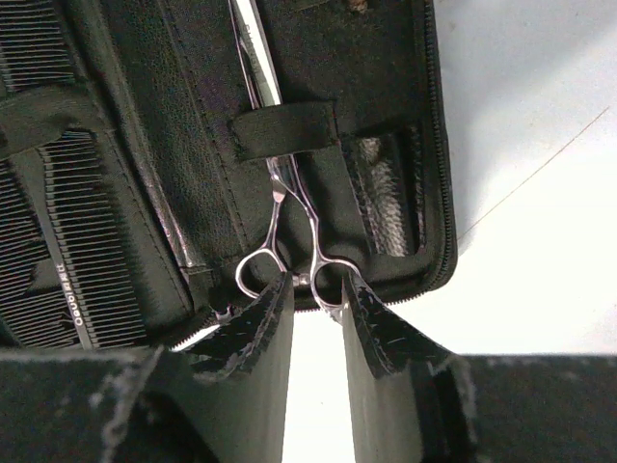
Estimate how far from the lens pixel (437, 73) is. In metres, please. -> 0.149 metres.
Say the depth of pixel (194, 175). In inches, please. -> 6.7 inches.
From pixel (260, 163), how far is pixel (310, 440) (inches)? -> 6.9 inches.
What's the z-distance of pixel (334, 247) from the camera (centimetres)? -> 18.4 centimetres.
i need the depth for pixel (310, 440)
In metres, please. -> 0.250 metres.
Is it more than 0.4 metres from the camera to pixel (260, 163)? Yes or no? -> No.
